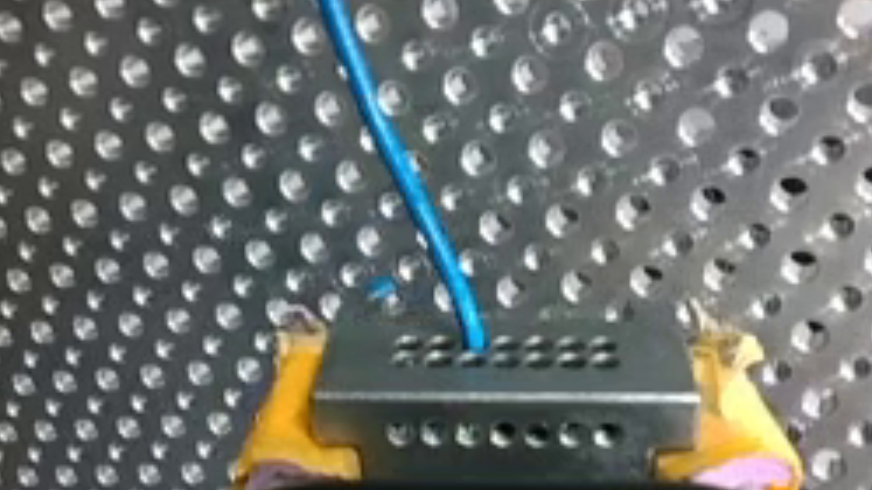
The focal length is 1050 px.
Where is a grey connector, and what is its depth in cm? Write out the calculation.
Location: (495, 411)
Edge pixels: (316, 403), (698, 398)
Span in the image = sqrt((698 - 316)^2 + (403 - 398)^2) = 382 px
True span: about 4.2 cm
Distance = focal length * true span / span in the image = 1050 * 4.2 / 382 = 11.5 cm
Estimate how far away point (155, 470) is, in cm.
39.1
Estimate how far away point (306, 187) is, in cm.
30.9
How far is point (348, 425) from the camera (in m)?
0.117
